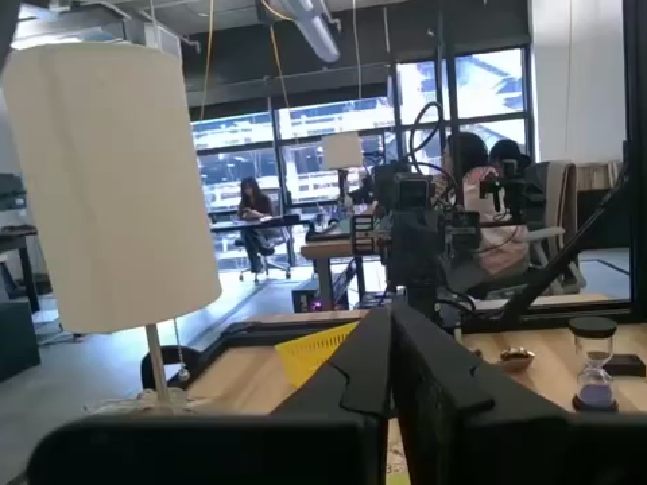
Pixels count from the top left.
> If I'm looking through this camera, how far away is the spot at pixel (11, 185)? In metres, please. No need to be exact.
4.2
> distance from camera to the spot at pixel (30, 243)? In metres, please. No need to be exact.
4.2
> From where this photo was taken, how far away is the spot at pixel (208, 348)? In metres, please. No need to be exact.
0.8
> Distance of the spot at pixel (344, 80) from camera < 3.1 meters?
No.
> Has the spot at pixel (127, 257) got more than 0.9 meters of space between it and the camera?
No.
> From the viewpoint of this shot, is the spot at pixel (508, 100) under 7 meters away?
Yes.
